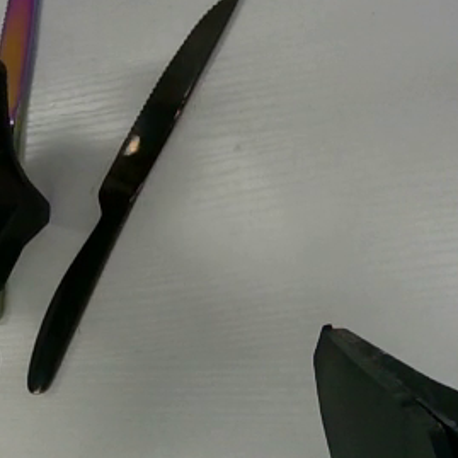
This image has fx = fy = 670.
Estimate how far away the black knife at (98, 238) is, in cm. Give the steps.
Real span ≈ 20.3 cm
Edge pixels: (27, 384), (213, 5)
Span in the image = √((213 - 27)² + (384 - 5)²) = 422 px
Depth = focal length · real span / span in the image = 670 · 20.3 / 422 = 32.2 cm
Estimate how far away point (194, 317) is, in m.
0.31
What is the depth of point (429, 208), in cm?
27.7
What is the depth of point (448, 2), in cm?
27.9
